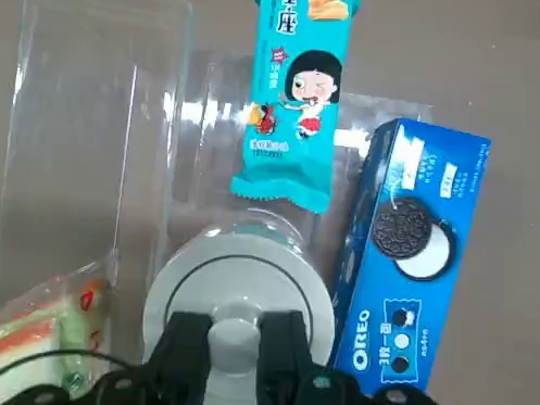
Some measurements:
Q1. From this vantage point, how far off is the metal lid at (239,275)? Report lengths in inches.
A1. 6.3 in

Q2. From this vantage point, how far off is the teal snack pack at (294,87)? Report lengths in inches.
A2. 8.4 in

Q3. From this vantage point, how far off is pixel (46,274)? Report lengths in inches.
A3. 13.3 in

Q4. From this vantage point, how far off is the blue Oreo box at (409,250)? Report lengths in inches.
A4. 10.3 in

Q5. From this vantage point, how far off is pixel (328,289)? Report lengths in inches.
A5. 13.5 in

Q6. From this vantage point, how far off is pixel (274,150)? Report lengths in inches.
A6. 8.5 in

